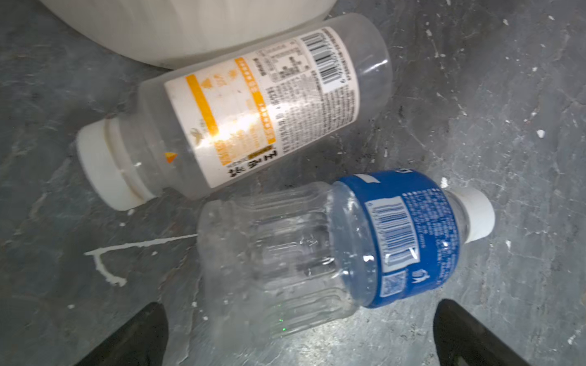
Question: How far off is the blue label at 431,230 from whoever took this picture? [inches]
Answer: ~5.0 inches

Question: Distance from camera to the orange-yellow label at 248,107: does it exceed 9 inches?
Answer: no

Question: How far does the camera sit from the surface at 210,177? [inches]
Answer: ~4.8 inches

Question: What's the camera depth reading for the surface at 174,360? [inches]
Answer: ~6.3 inches

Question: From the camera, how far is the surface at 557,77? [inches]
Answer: ~9.5 inches

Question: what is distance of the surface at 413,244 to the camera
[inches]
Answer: ~5.0 inches

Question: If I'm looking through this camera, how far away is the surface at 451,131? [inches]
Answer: ~8.3 inches

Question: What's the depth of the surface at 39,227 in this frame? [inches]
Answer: ~5.9 inches

